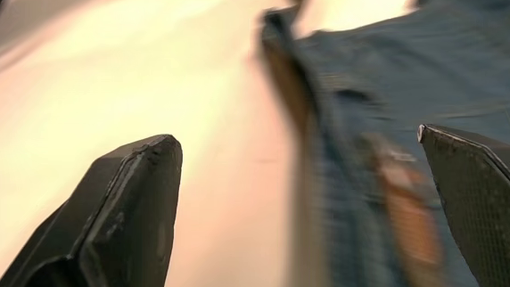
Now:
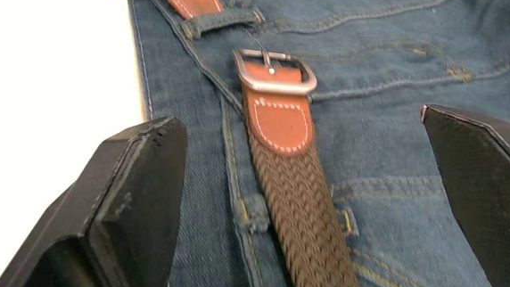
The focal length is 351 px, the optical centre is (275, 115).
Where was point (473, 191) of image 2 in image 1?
on the gripper
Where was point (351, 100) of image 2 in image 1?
hidden
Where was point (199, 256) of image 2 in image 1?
out of view
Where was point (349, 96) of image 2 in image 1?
hidden
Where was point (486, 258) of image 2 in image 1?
on the gripper
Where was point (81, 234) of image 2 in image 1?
on the gripper
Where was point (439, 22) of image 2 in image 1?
out of view
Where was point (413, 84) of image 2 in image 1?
out of view
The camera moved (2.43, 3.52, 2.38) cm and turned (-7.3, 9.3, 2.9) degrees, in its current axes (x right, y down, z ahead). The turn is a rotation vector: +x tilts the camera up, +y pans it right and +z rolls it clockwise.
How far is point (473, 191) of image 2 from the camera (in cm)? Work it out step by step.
Match in image 1: it moves with the camera, so can't triangulate
Depth ≈ 7.7 cm
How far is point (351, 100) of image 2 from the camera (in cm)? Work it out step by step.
Match in image 1: hidden, so can't triangulate
Depth ≈ 19.7 cm
